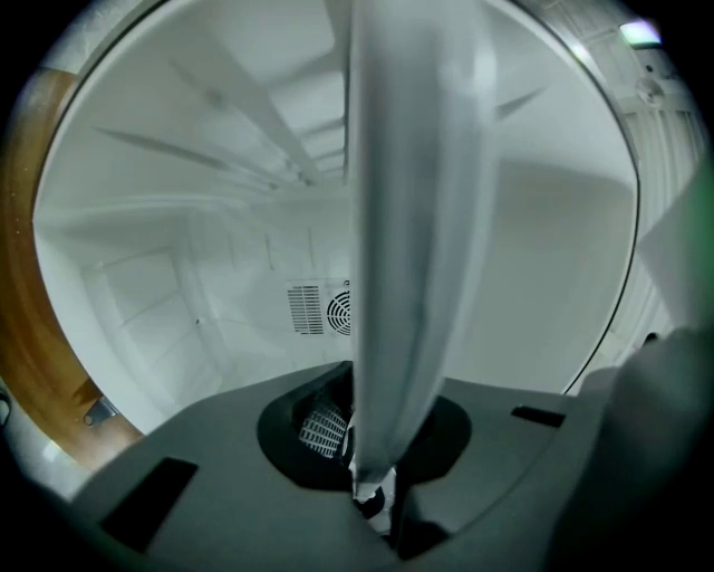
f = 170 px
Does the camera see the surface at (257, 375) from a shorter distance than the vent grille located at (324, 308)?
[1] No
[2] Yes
[1] No
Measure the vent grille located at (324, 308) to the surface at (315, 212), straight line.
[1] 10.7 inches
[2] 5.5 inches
[2] 5.5 inches
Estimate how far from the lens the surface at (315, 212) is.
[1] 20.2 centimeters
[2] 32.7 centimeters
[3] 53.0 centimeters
[1] 20.2 centimeters
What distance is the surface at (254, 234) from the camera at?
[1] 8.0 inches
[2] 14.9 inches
[1] 8.0 inches
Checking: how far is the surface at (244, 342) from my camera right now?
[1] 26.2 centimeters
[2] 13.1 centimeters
[1] 26.2 centimeters
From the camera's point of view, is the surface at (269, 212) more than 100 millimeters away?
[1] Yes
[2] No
[1] Yes
